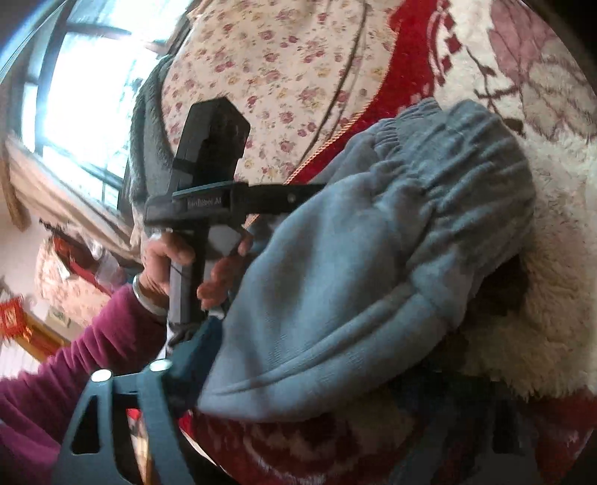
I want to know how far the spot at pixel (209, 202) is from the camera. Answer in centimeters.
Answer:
14.9 cm
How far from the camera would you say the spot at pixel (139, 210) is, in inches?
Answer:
26.0 in
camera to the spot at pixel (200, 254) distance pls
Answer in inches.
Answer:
8.1 in
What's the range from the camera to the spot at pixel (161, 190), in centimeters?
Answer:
64.1 cm
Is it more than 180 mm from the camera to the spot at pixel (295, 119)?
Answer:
yes
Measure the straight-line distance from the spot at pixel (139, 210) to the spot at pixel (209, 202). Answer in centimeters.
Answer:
71.8 cm
